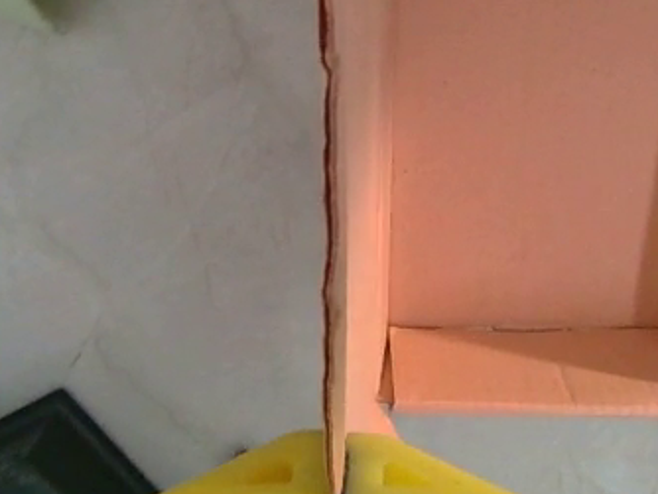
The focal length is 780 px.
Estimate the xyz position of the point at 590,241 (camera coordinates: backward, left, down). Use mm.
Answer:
(-254, -85, -2)

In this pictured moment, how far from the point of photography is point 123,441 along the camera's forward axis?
357 mm

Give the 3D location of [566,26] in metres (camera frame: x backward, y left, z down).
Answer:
(-0.226, -0.071, -0.066)

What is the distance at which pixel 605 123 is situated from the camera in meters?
0.237

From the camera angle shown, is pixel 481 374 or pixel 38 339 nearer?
pixel 481 374

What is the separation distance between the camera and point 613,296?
0.857 ft

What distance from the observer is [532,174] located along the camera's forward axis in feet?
0.807

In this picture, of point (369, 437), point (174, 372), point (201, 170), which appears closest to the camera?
point (369, 437)

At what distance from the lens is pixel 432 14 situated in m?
0.227

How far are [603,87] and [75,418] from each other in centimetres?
25.7

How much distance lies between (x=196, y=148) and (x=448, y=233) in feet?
0.310

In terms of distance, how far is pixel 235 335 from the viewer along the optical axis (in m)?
0.316

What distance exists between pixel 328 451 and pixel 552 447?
0.261 meters

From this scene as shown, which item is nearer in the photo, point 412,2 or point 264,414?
point 412,2

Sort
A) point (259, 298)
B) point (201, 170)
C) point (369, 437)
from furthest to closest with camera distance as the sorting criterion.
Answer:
point (259, 298)
point (201, 170)
point (369, 437)

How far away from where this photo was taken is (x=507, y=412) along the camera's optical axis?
0.787 feet

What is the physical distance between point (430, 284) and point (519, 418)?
86 millimetres

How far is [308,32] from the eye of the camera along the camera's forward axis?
0.249 m

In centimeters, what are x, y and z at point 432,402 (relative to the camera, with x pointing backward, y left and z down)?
(-24.1, -3.2, 4.7)

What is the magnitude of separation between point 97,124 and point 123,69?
25mm

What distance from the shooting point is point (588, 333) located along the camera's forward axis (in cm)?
26.4

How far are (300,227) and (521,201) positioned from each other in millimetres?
81

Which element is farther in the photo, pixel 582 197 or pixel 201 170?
pixel 201 170
